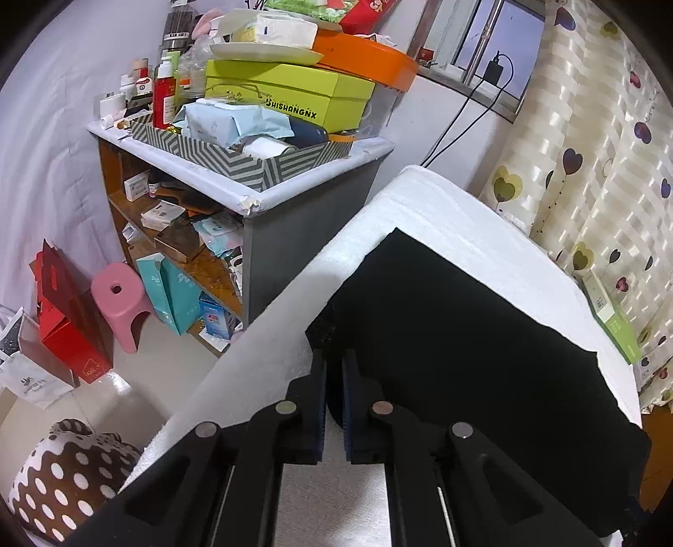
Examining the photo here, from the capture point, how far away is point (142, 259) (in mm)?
552

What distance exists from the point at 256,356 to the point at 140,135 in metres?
0.424

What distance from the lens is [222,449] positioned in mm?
62

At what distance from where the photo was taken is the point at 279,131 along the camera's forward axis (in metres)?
0.277

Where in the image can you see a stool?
[120,303]

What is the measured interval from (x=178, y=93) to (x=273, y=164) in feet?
0.995

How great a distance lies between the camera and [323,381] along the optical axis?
0.093 meters

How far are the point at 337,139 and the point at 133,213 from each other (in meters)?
0.596

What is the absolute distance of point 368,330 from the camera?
0.507 ft

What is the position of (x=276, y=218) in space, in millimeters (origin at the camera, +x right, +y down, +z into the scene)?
(-73, -93, 324)

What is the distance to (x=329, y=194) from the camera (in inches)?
16.83

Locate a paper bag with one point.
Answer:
[70,319]

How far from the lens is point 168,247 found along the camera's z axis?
474 mm

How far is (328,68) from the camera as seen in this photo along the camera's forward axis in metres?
0.348

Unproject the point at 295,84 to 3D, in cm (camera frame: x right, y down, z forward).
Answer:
(-5.2, -28.8, 27.7)

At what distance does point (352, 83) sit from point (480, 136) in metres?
0.358

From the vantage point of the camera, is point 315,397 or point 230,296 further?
point 230,296

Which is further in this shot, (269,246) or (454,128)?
(454,128)
